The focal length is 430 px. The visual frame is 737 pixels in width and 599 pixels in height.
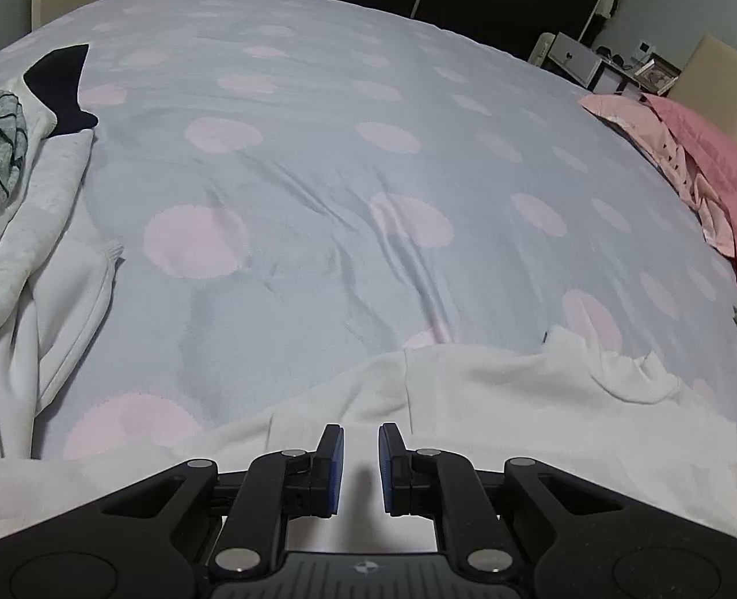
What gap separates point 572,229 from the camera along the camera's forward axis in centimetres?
45.4

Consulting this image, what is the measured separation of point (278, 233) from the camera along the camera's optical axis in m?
0.296

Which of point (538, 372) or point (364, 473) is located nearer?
point (364, 473)

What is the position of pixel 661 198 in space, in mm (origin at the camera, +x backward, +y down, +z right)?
(-726, -221, 603)

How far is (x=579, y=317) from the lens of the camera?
344 millimetres

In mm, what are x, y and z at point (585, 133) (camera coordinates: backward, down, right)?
(-803, -367, 468)

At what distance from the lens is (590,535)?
0.191 feet

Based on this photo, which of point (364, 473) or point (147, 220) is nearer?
point (364, 473)

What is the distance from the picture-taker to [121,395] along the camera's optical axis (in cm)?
18.7

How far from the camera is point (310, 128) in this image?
0.419 m

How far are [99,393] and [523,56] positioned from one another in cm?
245.1

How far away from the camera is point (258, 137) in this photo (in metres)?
0.381

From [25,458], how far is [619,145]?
3.769ft

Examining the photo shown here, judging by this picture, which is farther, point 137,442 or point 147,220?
point 147,220

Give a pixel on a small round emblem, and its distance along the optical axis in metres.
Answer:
(364,568), 0.056 metres

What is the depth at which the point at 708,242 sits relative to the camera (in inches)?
26.96

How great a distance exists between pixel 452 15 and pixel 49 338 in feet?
7.578

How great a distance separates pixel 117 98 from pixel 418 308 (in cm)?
40.2
